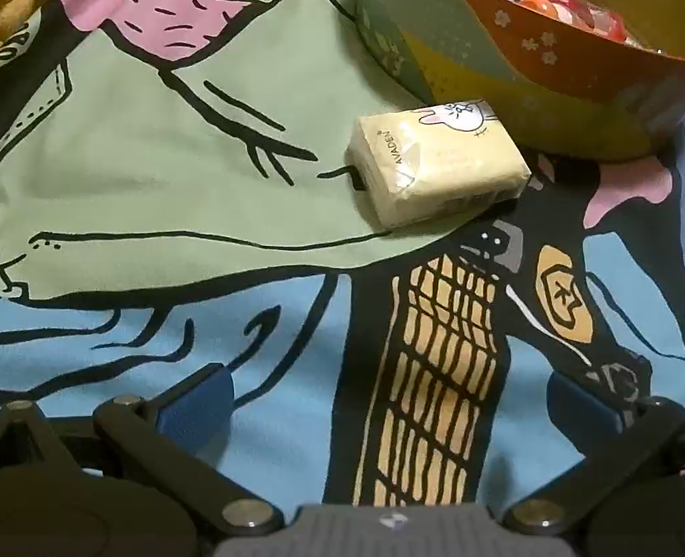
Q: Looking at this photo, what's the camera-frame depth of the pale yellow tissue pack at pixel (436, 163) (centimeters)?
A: 21.2 centimeters.
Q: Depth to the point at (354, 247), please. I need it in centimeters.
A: 21.7 centimeters.
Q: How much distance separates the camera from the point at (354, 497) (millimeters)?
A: 160 millimeters.
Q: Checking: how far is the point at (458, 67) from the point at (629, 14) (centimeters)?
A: 25.0 centimeters.
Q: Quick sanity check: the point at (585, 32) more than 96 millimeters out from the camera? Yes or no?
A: Yes.
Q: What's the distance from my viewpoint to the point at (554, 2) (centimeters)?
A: 23.4 centimeters.
